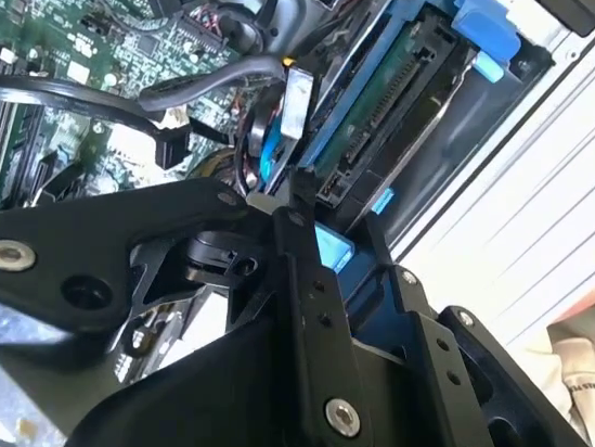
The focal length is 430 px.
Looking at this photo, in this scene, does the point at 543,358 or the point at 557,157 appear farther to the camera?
the point at 543,358

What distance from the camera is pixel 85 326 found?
0.204ft

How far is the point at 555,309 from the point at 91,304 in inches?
19.48

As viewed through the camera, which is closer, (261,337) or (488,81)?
(261,337)

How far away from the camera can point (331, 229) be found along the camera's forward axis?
0.472 ft

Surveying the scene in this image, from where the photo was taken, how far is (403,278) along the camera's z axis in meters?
0.117

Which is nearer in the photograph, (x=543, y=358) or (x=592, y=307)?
(x=543, y=358)

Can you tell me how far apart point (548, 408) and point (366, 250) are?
64mm

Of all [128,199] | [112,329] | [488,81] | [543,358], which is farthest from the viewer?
[543,358]

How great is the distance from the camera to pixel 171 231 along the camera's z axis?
0.297 feet

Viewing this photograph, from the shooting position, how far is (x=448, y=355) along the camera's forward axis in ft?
0.289

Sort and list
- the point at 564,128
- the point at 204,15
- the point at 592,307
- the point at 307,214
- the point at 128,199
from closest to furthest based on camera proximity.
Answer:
the point at 128,199, the point at 307,214, the point at 204,15, the point at 564,128, the point at 592,307

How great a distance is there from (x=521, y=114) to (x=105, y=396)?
0.586 feet

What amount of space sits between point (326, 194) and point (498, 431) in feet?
0.295

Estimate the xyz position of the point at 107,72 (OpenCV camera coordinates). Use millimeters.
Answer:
(-138, -110, 316)

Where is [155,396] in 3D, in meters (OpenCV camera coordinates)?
(-0.020, 0.025, 0.061)

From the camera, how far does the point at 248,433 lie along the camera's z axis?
62 millimetres

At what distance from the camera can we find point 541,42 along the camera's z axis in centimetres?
15.9

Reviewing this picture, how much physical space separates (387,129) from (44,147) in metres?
0.307

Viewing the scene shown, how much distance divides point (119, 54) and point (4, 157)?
116 millimetres

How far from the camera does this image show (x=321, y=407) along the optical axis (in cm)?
6.3

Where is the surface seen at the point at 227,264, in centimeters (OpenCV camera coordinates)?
(-1.7, 1.0, 10.6)

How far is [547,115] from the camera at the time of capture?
13.39 inches
